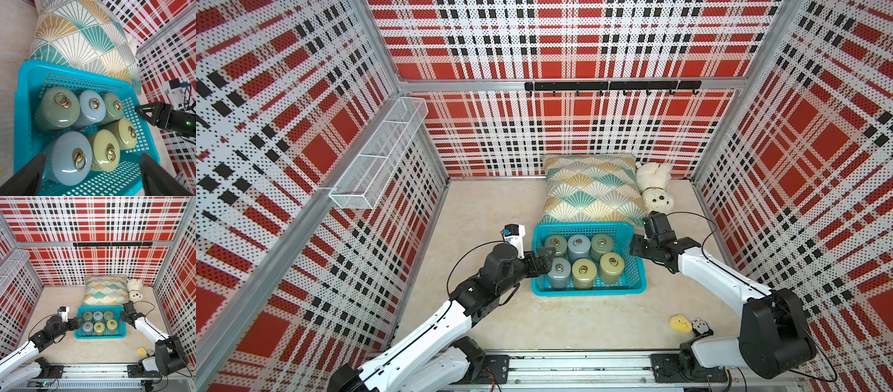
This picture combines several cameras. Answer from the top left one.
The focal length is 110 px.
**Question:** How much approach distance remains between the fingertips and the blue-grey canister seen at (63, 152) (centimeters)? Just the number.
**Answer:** 5.9

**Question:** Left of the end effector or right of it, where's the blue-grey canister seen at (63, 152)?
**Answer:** left

